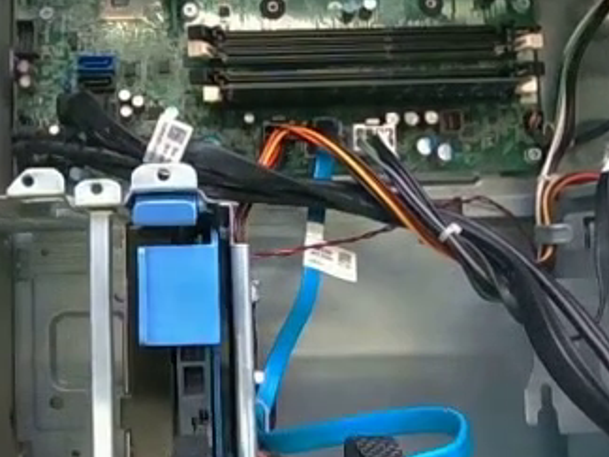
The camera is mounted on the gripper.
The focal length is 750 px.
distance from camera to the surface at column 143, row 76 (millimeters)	339
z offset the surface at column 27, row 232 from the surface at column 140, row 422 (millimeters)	140
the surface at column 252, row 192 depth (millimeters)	286
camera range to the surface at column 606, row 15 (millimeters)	367
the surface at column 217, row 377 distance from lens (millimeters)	205
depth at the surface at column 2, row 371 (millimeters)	316
